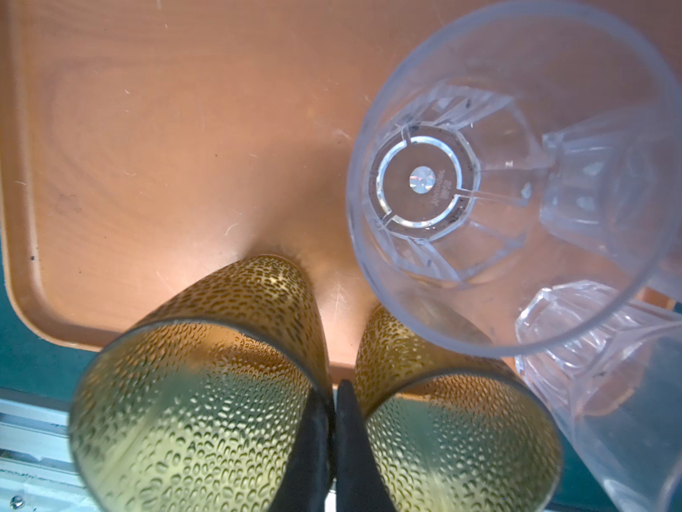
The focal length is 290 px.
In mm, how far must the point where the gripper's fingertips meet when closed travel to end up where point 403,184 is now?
111

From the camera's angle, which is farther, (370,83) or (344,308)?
(344,308)

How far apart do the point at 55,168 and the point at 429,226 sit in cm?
22.2

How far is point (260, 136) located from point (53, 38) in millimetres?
124

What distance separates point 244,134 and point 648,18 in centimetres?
20.9

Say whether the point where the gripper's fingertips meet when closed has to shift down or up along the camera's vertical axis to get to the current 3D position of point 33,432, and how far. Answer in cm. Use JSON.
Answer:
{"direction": "down", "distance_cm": 7.5}

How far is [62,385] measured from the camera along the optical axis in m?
0.195

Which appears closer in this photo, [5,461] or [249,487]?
[249,487]

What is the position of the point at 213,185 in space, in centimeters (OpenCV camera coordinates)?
(-7.4, -3.9, 16.0)

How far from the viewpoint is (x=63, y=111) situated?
149 millimetres

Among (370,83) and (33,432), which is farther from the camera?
(33,432)

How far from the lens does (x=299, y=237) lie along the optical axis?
168mm

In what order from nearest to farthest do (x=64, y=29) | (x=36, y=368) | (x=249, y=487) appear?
(x=249, y=487) → (x=64, y=29) → (x=36, y=368)

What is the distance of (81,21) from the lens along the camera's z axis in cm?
13.8

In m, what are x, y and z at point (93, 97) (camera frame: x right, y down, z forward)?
(-0.139, -0.084, 0.147)

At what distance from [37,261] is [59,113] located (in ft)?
0.285

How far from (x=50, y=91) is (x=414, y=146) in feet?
0.679

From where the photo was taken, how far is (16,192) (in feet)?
0.510

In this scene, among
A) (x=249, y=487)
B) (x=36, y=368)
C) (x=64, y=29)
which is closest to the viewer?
(x=249, y=487)

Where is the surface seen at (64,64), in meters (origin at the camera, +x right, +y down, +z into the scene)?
(-0.154, -0.100, 0.143)

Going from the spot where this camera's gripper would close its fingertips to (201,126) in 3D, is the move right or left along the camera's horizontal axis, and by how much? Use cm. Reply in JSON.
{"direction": "left", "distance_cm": 7.0}

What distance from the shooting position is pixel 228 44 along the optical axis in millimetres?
142

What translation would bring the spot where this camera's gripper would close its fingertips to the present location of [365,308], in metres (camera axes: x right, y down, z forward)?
(0.022, -0.015, 0.081)

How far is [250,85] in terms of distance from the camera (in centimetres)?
14.7

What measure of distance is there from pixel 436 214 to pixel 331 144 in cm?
6.9

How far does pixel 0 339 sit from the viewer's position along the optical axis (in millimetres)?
186

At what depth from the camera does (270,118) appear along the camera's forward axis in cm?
15.1
